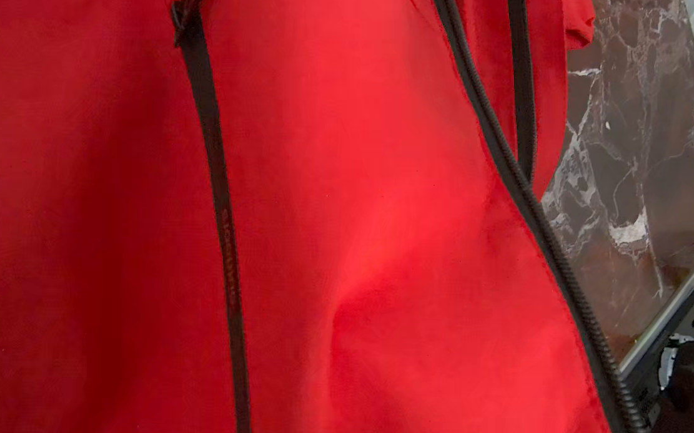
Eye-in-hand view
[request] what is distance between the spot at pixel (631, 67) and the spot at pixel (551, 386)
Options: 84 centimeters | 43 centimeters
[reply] 43 centimeters
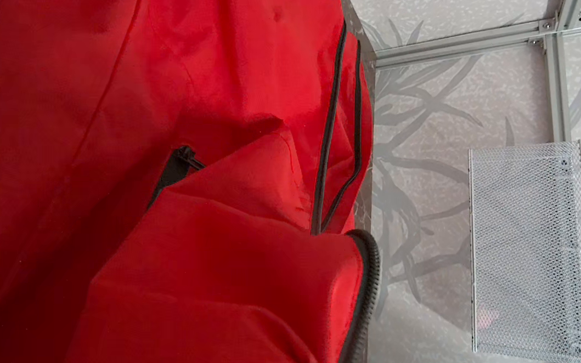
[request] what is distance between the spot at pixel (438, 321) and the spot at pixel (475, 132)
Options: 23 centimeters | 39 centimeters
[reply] 39 centimeters
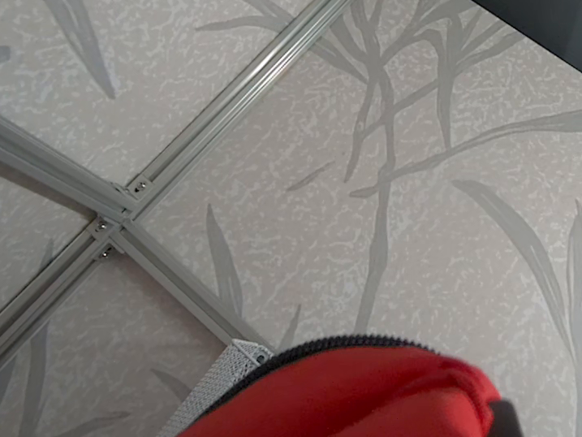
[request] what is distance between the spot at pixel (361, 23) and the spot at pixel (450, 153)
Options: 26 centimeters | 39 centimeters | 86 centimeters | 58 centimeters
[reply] 26 centimeters
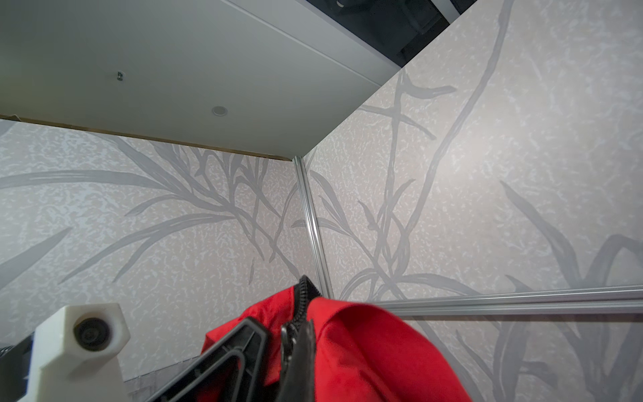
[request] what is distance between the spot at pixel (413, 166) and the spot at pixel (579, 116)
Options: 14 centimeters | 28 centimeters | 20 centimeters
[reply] 28 centimeters
